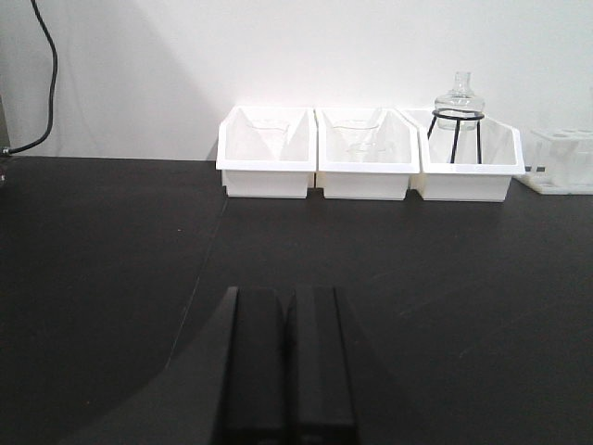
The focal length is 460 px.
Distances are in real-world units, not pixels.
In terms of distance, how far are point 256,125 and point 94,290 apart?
471 mm

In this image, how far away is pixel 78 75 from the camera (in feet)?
2.726

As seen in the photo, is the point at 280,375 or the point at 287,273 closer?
the point at 280,375

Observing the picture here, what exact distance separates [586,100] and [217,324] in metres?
0.981

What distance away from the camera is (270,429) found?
7.4cm

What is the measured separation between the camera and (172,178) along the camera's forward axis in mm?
788

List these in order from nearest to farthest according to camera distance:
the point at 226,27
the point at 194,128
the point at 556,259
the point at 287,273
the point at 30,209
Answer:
the point at 287,273 → the point at 556,259 → the point at 30,209 → the point at 226,27 → the point at 194,128

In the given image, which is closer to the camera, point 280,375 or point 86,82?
point 280,375

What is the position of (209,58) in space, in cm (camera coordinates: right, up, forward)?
(-13.3, 25.8, 82.6)

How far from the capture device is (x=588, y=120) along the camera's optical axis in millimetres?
876

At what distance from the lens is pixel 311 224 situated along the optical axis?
620 mm

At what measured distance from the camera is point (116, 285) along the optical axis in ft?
1.548

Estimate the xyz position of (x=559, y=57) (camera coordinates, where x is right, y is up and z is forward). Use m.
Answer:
(0.494, 0.262, 0.831)

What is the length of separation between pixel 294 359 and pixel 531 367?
1.176ft

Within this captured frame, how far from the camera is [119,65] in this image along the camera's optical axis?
82.7 cm

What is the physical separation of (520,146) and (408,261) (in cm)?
30.5

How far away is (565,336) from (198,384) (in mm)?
431

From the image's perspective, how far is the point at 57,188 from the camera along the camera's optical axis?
72.5 centimetres

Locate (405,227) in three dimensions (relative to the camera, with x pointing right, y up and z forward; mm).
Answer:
(163, -33, 619)

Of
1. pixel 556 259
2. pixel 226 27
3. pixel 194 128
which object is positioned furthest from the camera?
pixel 194 128

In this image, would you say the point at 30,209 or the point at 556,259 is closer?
the point at 556,259

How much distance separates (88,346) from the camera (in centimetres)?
38.3
